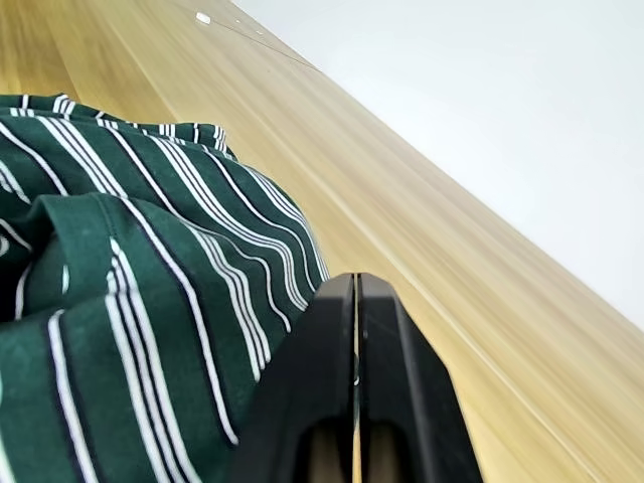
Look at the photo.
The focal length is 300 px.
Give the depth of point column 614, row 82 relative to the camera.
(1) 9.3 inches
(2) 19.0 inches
2
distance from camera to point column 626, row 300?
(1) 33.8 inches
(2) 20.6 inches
2
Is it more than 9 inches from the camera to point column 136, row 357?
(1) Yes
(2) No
2
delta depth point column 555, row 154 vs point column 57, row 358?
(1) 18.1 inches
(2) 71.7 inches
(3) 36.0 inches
1
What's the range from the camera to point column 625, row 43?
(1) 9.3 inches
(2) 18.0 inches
2
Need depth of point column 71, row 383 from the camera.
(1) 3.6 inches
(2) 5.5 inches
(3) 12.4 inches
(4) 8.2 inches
1
